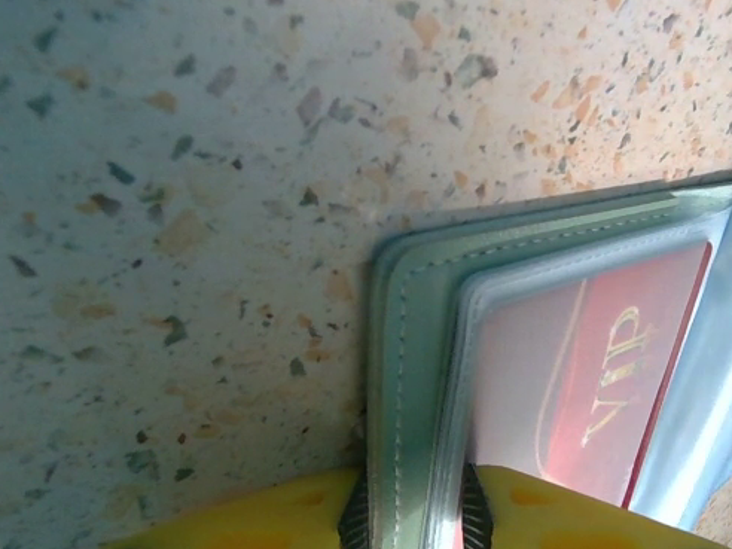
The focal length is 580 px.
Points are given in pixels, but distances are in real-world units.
How much is the distance from the point at x=43, y=508 to the point at x=453, y=280? Round it. about 5cm
How far away does the point at x=110, y=112 sit from the point where this was shot? Round it. about 5cm
Is the point at x=566, y=142 less than 4cm away from where the picture was taken? no
How far does the camera sit from the point at x=453, y=280? Round it. about 8cm
What's the camera depth reading for the point at x=493, y=389? Round it. about 8cm
